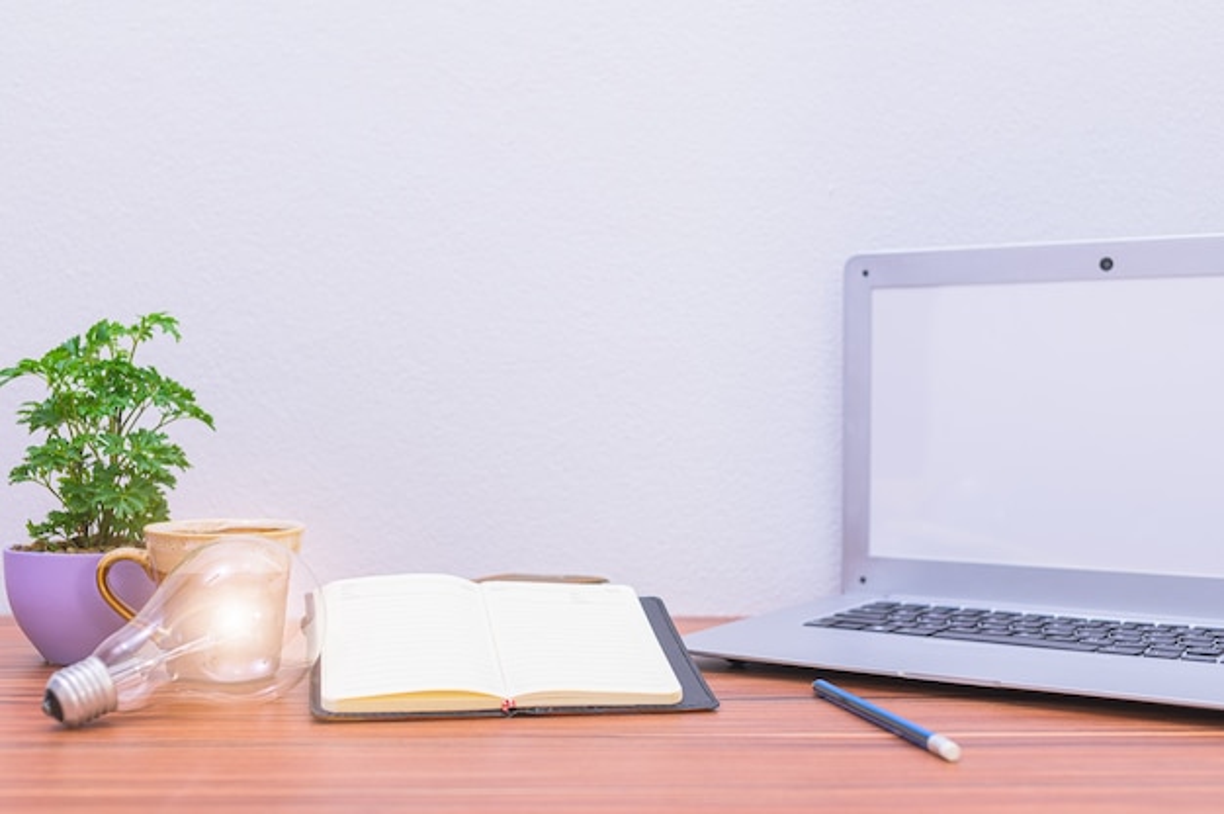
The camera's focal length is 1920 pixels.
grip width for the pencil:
0.006 m
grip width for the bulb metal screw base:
0.026 m
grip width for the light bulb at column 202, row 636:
0.053 m
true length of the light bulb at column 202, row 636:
0.113 m
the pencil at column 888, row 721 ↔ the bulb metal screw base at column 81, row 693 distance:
0.284 m
